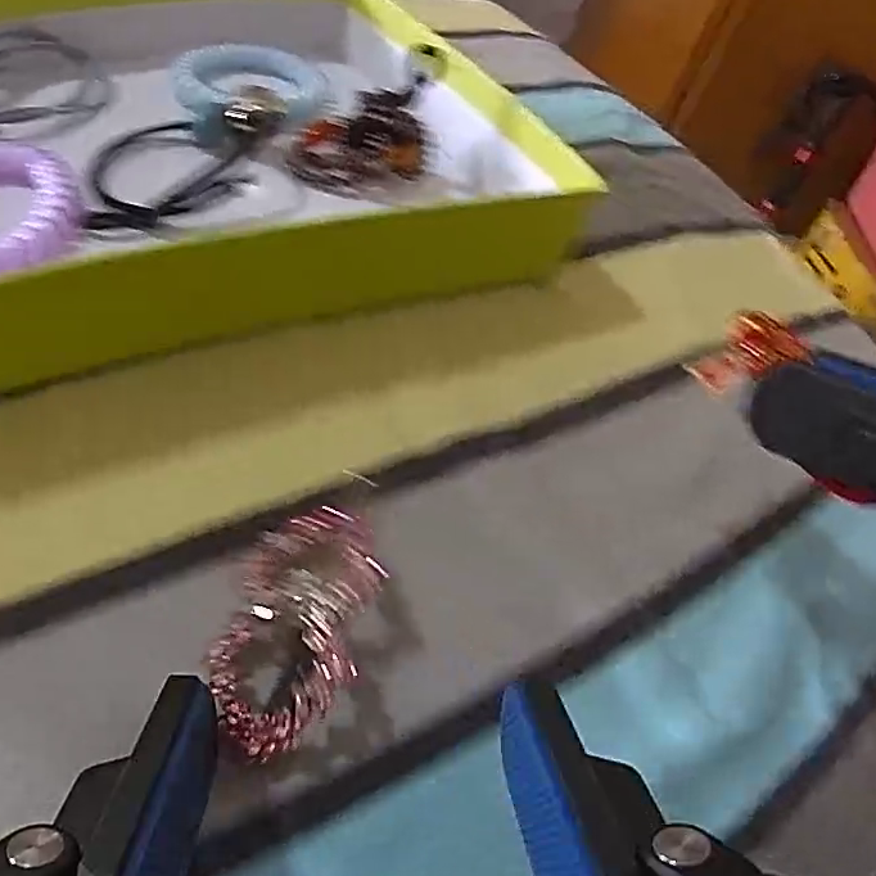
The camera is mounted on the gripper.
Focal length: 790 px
How wide should I open the fingers to get around the pink rhinestone hair clip near column 312, row 574? Answer in inches.
0.8 inches
